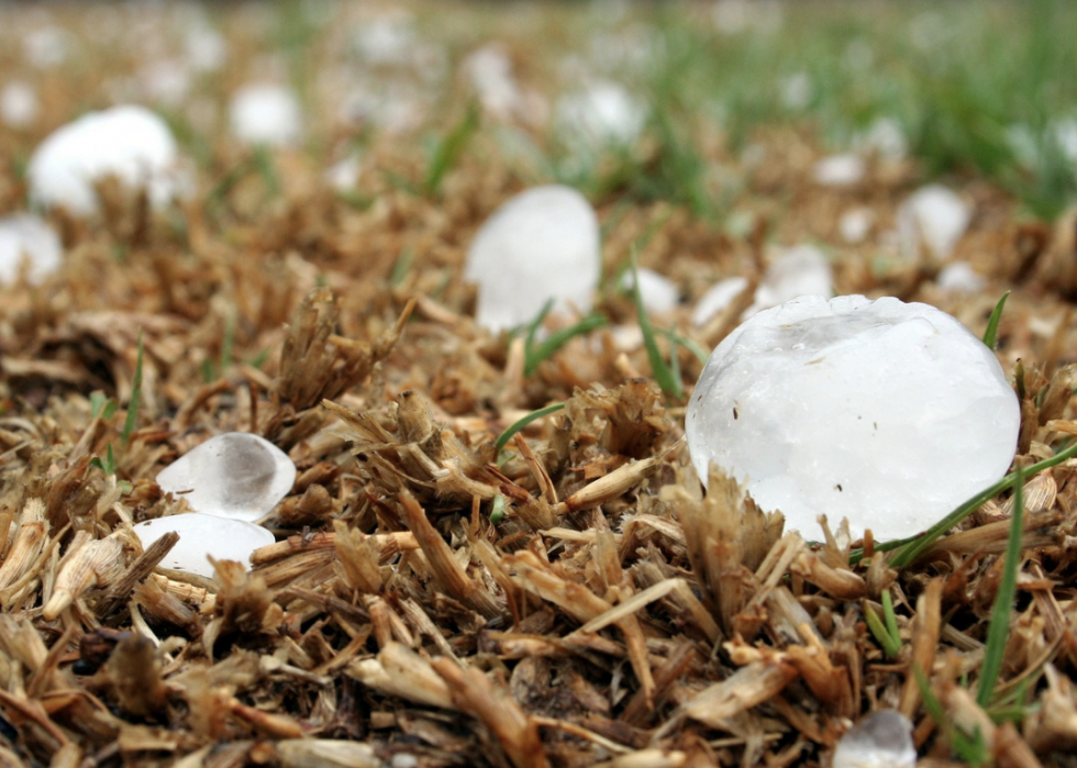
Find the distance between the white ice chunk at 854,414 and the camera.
18 centimeters

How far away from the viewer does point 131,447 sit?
22 centimeters

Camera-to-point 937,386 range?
18 centimeters

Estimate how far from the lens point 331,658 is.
18 centimeters

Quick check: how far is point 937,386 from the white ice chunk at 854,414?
1 centimeter

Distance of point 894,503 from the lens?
18 centimeters

